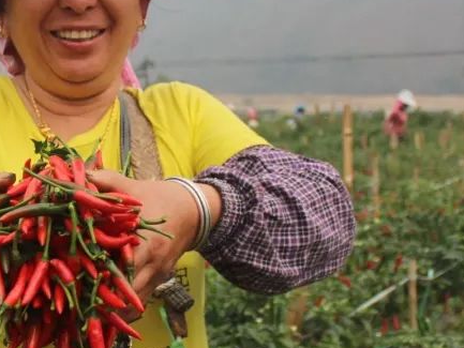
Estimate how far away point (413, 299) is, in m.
4.434
